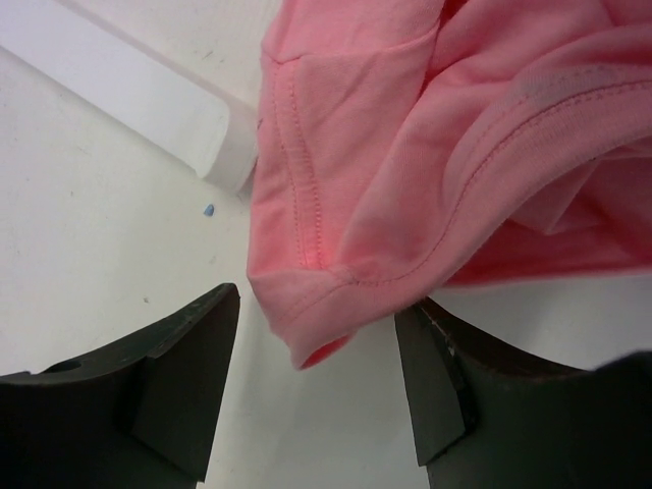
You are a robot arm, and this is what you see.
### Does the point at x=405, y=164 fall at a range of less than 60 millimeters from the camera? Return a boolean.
False

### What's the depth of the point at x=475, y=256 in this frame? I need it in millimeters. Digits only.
137

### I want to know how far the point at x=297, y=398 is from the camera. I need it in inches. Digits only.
7.3

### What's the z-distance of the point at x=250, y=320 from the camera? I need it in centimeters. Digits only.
18.4

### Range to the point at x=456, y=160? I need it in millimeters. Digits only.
102

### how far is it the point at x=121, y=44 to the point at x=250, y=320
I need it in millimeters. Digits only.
125

